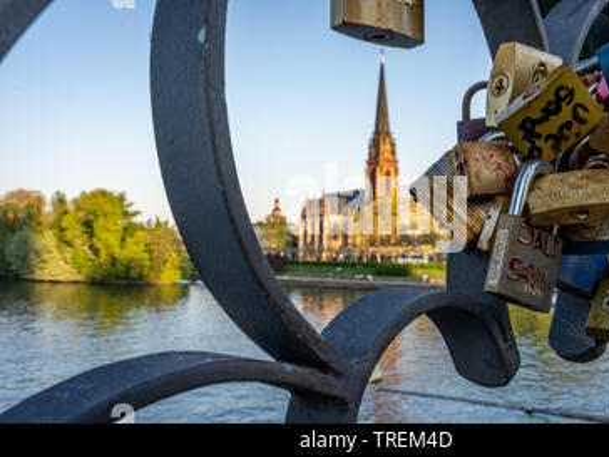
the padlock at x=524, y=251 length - 2.8 in
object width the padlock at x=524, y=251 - 1.4 in
